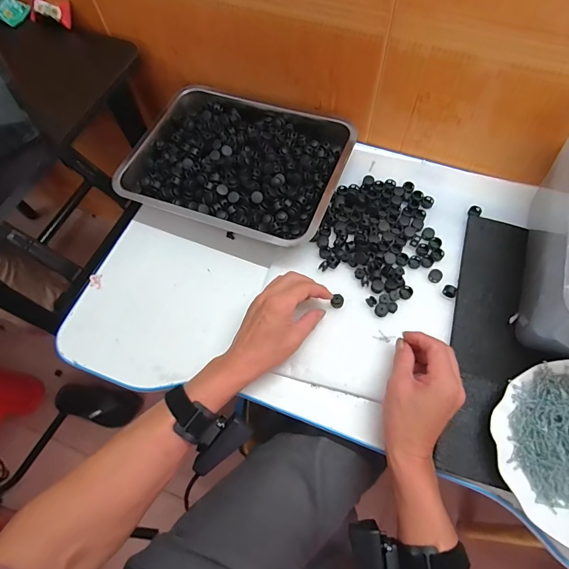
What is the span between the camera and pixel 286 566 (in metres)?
0.429

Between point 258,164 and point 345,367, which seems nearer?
point 345,367

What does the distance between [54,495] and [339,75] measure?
1.954ft

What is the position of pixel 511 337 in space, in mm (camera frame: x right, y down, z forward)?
(278, 65, 444)

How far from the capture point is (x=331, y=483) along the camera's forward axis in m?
0.439

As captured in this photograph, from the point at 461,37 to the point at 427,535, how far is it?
53.4cm

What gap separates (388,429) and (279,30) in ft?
1.738

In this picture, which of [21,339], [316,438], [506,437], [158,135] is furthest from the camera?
[21,339]

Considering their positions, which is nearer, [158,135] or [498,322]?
[498,322]

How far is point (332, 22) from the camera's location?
47.7 centimetres

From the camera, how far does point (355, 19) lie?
18.27 inches

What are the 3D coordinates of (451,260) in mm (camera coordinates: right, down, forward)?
(230, -32, 504)

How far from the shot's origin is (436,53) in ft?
1.499

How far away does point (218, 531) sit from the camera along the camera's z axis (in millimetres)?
425

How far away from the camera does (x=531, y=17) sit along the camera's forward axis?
1.284 feet

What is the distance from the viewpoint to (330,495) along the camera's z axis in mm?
440

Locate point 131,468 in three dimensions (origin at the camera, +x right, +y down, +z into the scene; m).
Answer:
(-0.140, 0.170, 0.342)

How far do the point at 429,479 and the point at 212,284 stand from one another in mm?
351

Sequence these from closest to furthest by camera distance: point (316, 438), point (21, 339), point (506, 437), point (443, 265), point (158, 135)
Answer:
point (506, 437) < point (316, 438) < point (443, 265) < point (158, 135) < point (21, 339)

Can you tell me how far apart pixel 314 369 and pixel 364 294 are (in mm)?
119

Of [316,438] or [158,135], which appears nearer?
[316,438]

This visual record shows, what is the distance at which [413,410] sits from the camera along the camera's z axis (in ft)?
1.217

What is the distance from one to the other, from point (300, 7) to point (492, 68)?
0.826 feet
